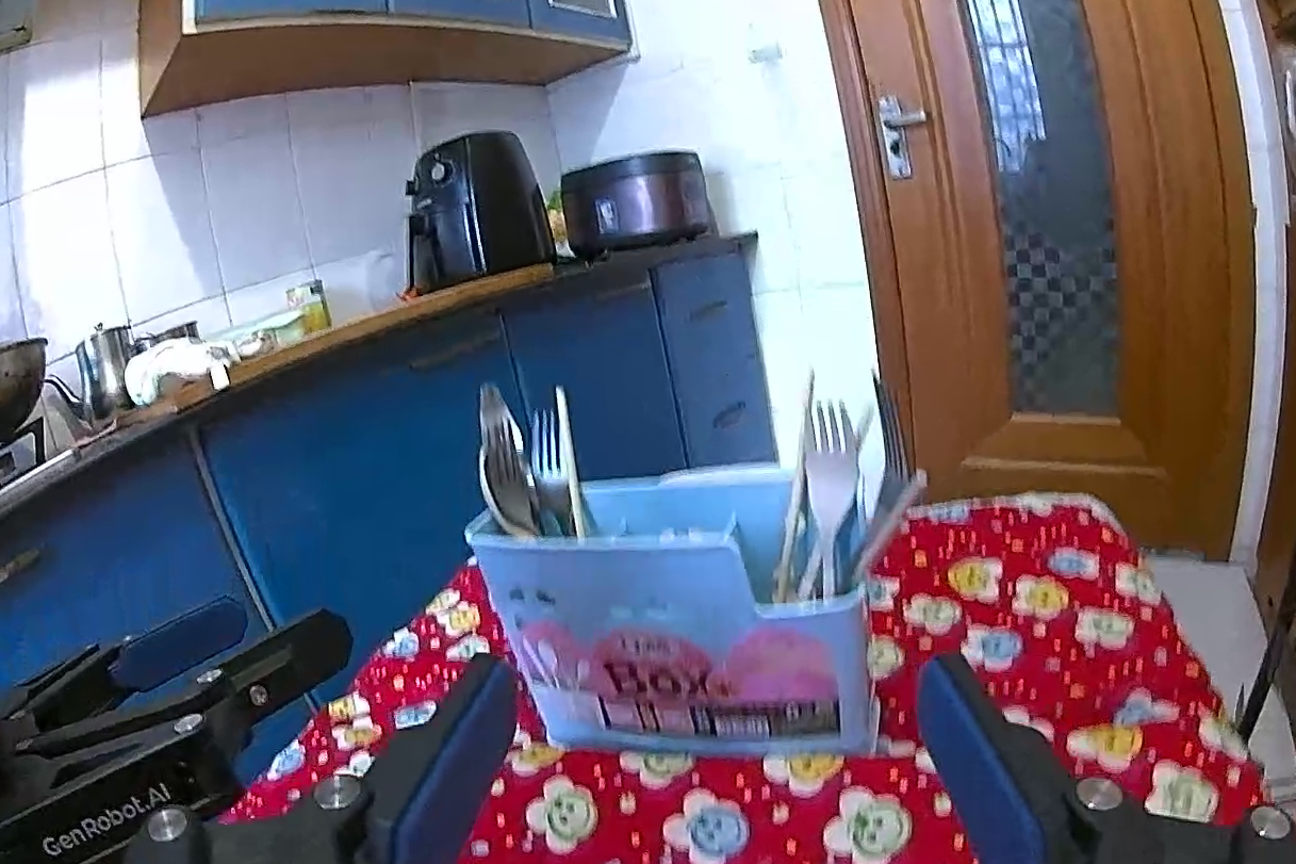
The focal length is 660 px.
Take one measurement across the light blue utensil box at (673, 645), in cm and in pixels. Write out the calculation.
True size ≈ 14.3 cm
Edges: (656, 478), (684, 752)
Apparent size = √((684 − 656)² + (752 − 478)²) = 275 px
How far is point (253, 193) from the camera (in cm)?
89.6
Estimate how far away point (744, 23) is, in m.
1.225
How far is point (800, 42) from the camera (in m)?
1.195
